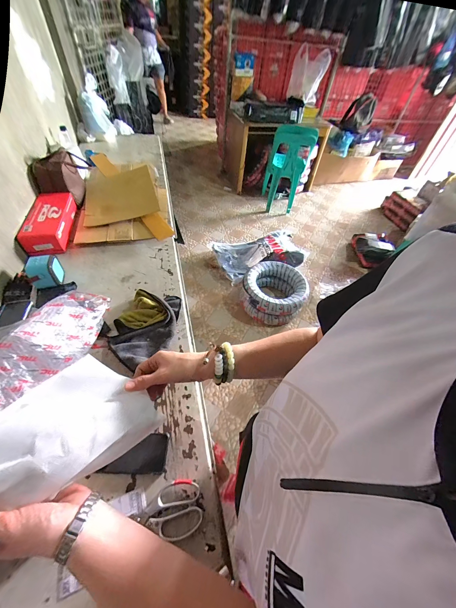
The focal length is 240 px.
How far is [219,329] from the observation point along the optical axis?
66.61 inches

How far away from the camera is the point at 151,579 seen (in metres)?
0.237

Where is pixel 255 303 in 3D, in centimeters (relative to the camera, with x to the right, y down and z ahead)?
(19.0, -0.3, 165.2)

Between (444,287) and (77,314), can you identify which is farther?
(77,314)

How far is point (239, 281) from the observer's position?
1964 mm

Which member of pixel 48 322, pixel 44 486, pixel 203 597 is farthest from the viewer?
pixel 48 322

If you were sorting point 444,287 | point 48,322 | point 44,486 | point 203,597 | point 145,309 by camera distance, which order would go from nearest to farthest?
point 444,287 → point 203,597 → point 44,486 → point 48,322 → point 145,309

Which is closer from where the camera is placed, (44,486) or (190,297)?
(44,486)

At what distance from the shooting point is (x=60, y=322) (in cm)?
59.2

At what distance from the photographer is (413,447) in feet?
0.443

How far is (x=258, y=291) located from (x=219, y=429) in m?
0.898

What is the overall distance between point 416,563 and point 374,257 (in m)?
2.656

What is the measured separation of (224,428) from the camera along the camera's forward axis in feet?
4.240

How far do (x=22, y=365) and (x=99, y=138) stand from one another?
5.687 feet

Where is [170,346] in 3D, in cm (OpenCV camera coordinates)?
(-16.9, 12.6, 69.7)

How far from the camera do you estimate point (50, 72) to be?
1295mm

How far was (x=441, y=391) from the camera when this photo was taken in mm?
139

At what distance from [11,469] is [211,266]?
6.369ft

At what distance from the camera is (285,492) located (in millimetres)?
187

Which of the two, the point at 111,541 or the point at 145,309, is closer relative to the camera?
the point at 111,541

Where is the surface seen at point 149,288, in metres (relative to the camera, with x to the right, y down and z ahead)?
(-0.275, -0.055, 0.827)

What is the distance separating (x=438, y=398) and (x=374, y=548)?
0.289 feet

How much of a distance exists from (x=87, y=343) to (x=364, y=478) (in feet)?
2.186
